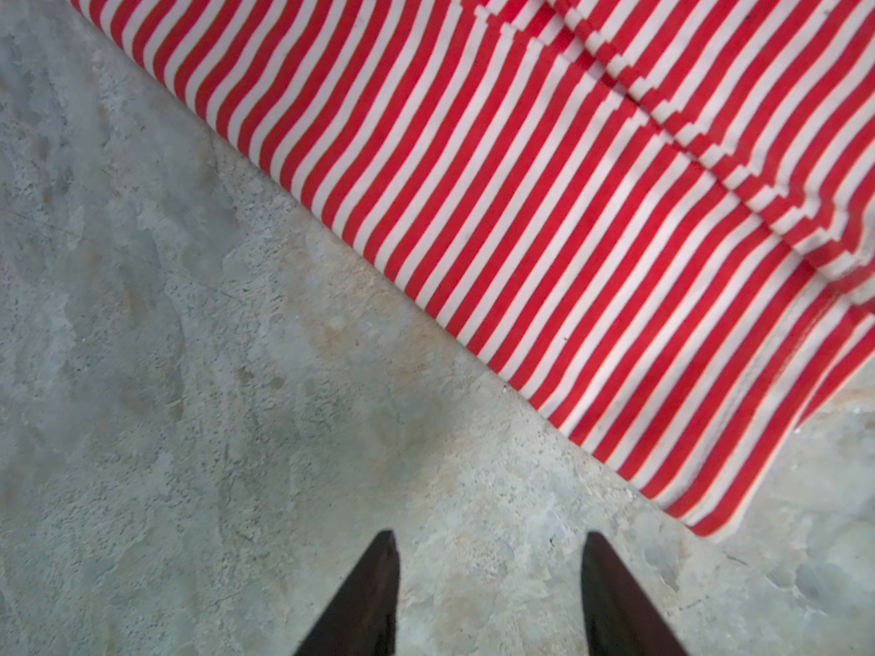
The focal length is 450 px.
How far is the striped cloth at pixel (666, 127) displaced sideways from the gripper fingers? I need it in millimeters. 58 millimeters right
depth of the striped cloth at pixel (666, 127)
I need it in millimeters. About 142 millimeters
